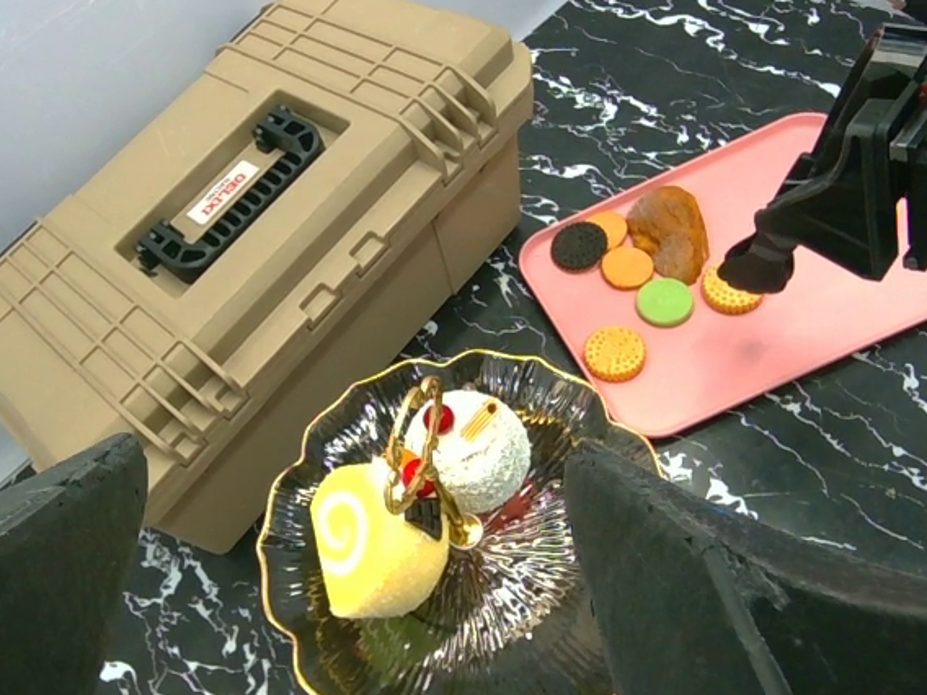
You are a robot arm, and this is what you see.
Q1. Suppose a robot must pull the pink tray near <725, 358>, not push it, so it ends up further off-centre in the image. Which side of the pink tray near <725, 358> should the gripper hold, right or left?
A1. Right

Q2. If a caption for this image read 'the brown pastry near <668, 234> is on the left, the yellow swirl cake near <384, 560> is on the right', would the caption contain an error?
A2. Yes

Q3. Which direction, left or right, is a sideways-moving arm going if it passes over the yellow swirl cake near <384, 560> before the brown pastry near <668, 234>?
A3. Right

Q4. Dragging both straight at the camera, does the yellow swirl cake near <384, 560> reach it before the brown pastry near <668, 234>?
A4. Yes

